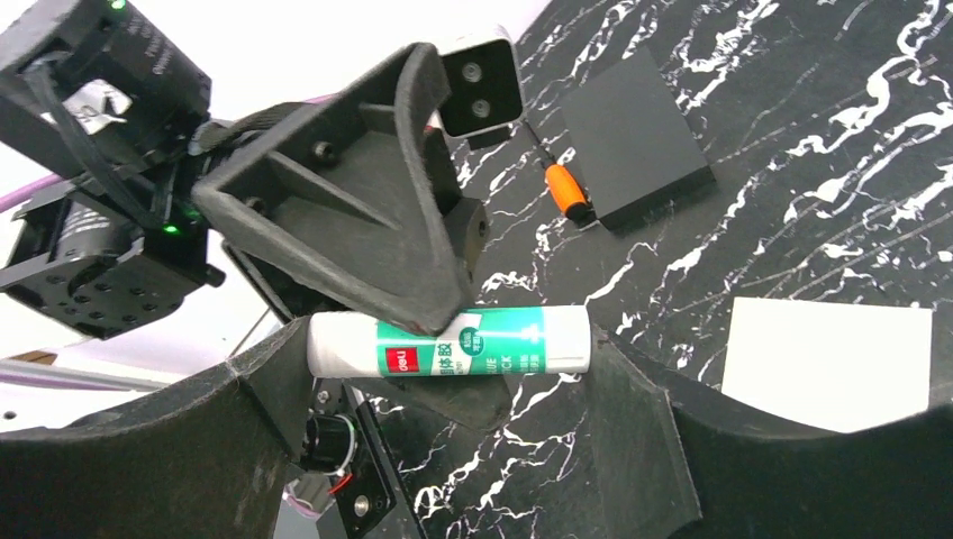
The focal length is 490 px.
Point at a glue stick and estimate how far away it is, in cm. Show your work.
Location: (524, 339)
Opposite edges: (308, 346), (588, 338)
Size in the image = √((588 − 308)² + (346 − 338)²) = 280 px
Real size ≈ 7.5 cm
Distance = focal length × real size / size in the image = 490 × 7.5 / 280 = 13.1 cm
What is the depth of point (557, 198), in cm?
47.3
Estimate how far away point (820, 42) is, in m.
0.40
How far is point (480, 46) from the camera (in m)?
0.22
